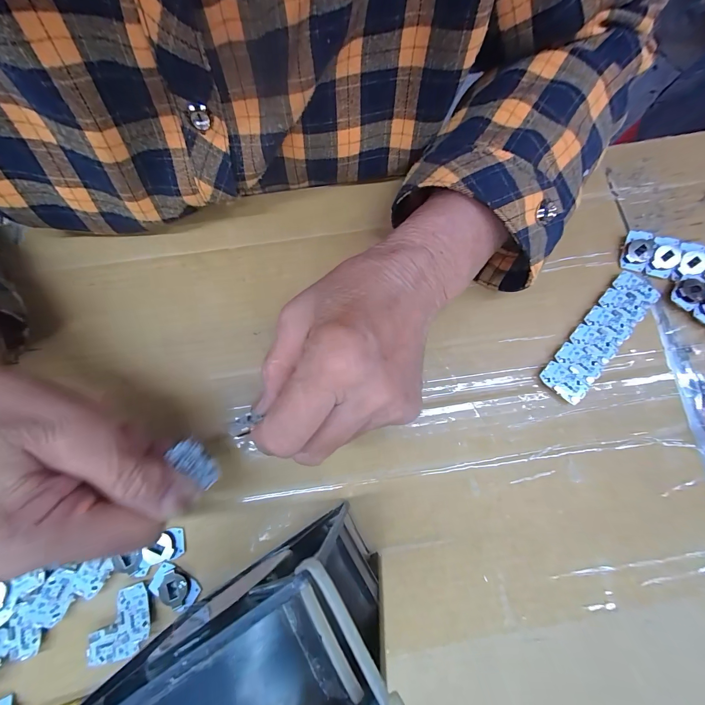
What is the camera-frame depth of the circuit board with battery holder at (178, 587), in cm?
18.6
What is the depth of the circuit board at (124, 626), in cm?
18.2
